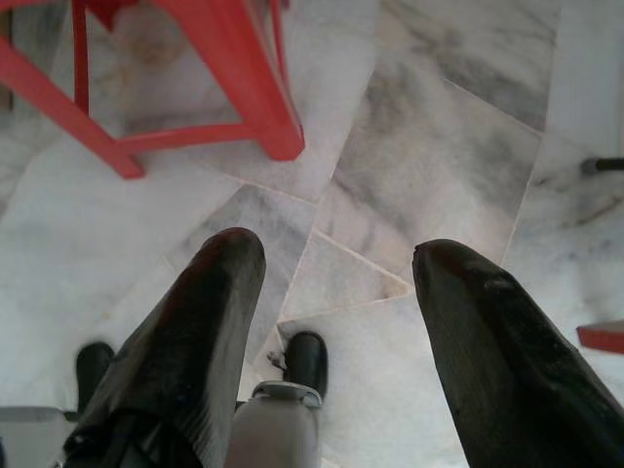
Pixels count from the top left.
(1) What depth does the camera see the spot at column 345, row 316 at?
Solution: About 64.8 centimetres from the camera.
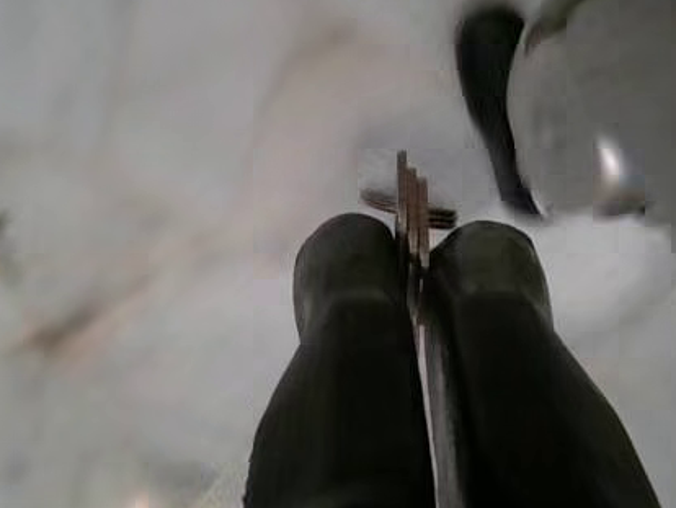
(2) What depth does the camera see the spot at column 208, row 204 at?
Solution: About 72.2 centimetres from the camera.
